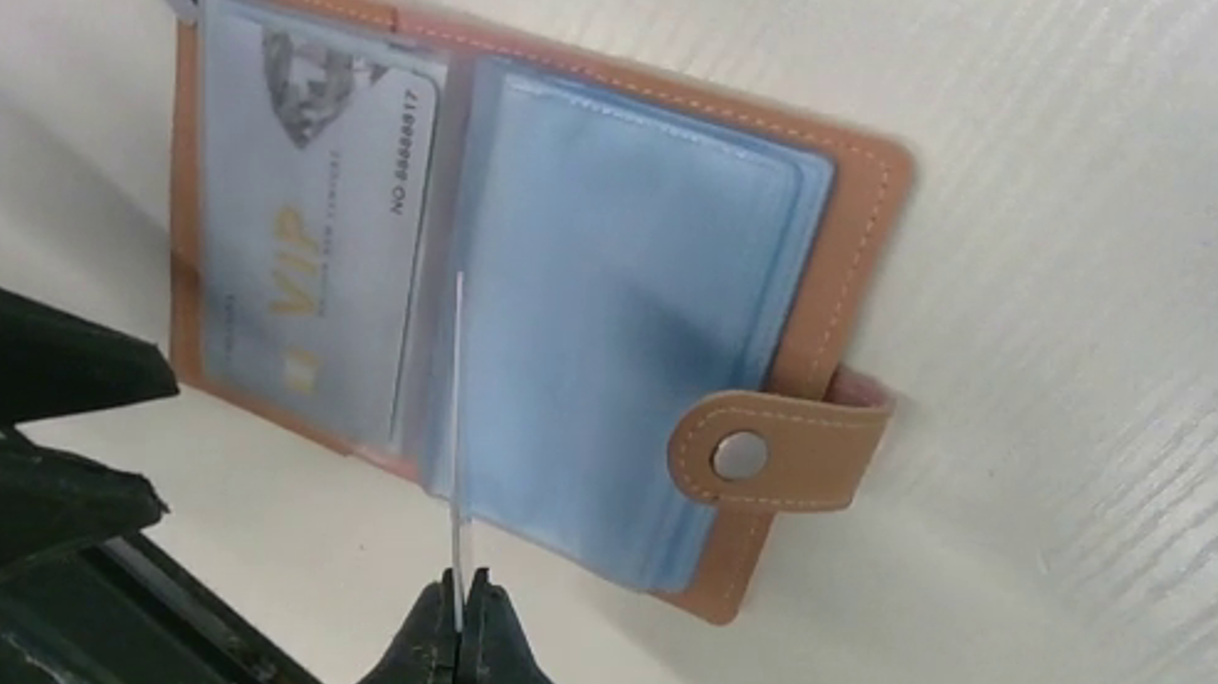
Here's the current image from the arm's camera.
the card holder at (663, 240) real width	8.8 cm.
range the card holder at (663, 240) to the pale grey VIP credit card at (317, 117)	7.7 cm.
